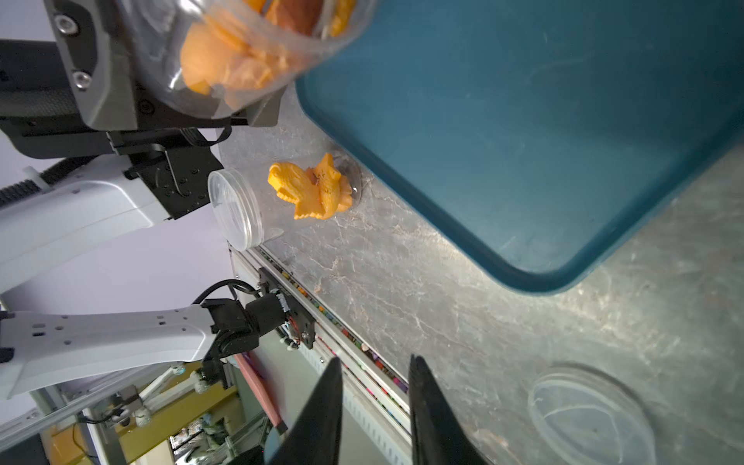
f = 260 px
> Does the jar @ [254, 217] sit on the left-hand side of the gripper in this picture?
yes
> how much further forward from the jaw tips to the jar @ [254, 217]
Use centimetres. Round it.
12 cm
